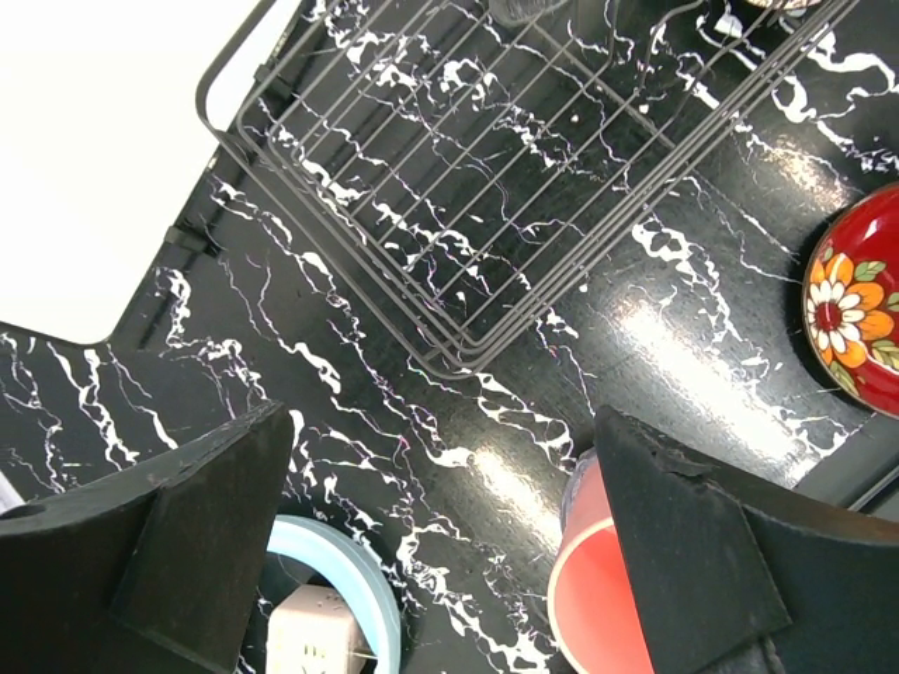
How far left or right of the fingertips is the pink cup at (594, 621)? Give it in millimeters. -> right 69
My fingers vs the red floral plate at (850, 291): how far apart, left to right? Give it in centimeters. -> right 26.4
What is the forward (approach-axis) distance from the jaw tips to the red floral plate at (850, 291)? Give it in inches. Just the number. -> 7.0
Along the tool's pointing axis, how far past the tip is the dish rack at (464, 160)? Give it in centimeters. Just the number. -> 29.4
